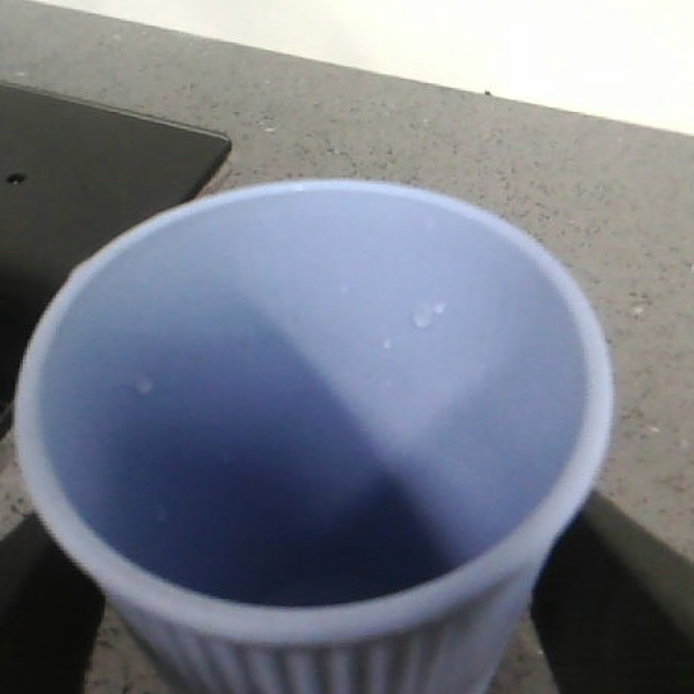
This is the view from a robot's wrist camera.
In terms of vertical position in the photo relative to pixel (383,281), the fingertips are further down.
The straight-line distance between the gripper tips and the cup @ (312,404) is 4.0 cm.
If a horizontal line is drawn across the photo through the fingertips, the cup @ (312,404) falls above it.
